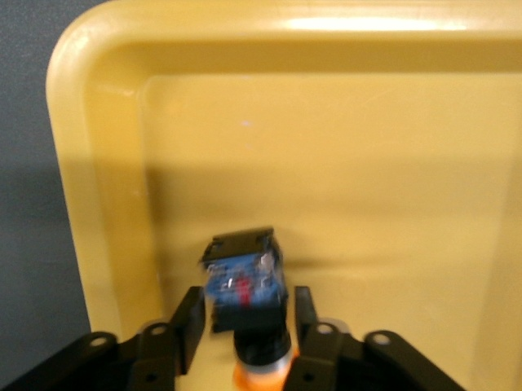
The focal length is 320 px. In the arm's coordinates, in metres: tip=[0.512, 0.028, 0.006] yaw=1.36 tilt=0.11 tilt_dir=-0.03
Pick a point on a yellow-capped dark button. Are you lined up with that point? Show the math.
Yellow-capped dark button: at (243, 285)
Going straight down, the gripper lands at: (242, 311)
Error right in the image ≈ 0.002 m
Error up in the image ≈ 0.026 m
Image right, in the arm's axes = (cos(yaw), sin(yaw)) = (cos(1.36), sin(1.36)) = (0.209, 0.978)
Image up, in the arm's axes = (-sin(yaw), cos(yaw)) = (-0.978, 0.209)
Move = error right * image right + error up * image up = 0.002 * (0.209, 0.978) + 0.026 * (-0.978, 0.209) = (-0.025, 0.007) m
Goal = tip + move = (0.512, 0.028) + (-0.025, 0.007) = (0.487, 0.035) m
Distance to move = sqrt((-0.025)^2 + 0.007^2) = 0.026 m
Lined up (within 0.02 m)? 0.026 >= 0.02, so no
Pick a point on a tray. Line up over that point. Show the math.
Tray: at (367, 163)
Going straight down, the gripper lands at: (242, 311)
Error right in the image ≈ 0.065 m
Error up in the image ≈ 0.074 m
Image right, in the arm's axes = (cos(yaw), sin(yaw)) = (cos(1.36), sin(1.36)) = (0.209, 0.978)
Image up, in the arm's axes = (-sin(yaw), cos(yaw)) = (-0.978, 0.209)
Move = error right * image right + error up * image up = 0.065 * (0.209, 0.978) + 0.074 * (-0.978, 0.209) = (-0.059, 0.079) m
Goal = tip + move = (0.512, 0.028) + (-0.059, 0.079) = (0.453, 0.107) m
Distance to move = sqrt((-0.059)^2 + 0.079^2) = 0.099 m
Already lined up (within 0.02 m)? 0.099 >= 0.02, so no
